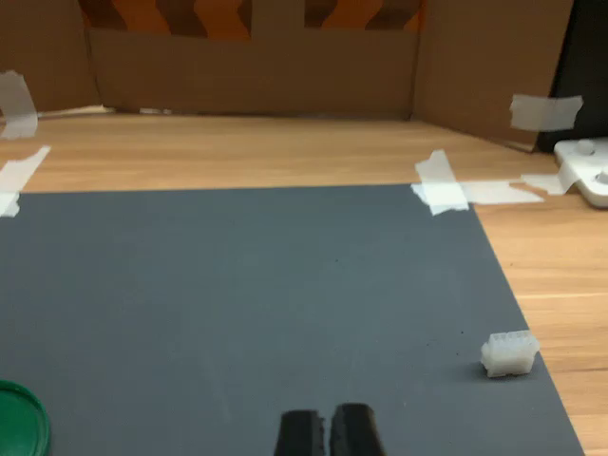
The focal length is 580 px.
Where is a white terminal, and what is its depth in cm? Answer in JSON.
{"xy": [507, 353], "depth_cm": 31.7}
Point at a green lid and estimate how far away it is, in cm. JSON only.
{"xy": [18, 429], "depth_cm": 29.8}
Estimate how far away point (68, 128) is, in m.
0.552
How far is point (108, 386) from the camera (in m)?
0.322
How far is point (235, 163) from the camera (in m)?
0.503
